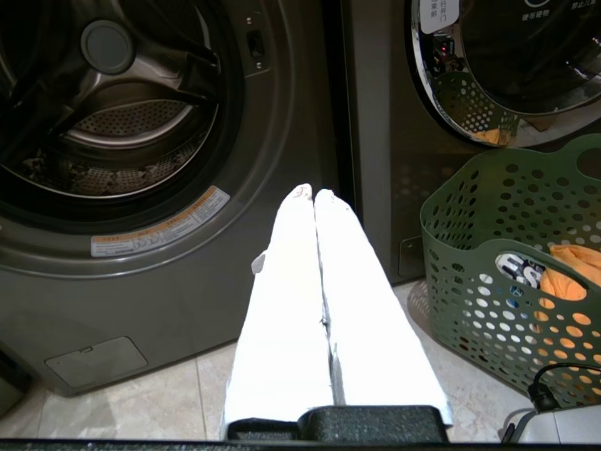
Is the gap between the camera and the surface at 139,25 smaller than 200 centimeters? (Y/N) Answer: Y.
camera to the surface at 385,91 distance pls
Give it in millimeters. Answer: About 608 millimeters.
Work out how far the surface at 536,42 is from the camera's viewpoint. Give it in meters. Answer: About 0.63 meters.
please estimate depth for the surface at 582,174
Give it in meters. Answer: About 0.71 meters.
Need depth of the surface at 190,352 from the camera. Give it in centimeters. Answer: About 83 centimeters.
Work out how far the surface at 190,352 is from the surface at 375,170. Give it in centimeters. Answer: About 52 centimeters.
